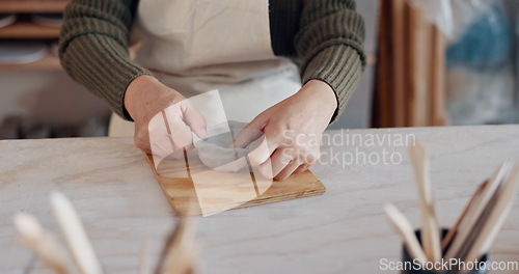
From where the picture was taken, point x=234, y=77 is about 157.8 centimeters away.
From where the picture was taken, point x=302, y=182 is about 114.4 centimeters away.
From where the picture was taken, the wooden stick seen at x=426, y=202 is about 81.5 centimeters away.
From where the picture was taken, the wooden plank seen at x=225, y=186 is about 112.9 centimeters away.
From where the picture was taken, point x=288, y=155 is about 115.4 centimeters away.
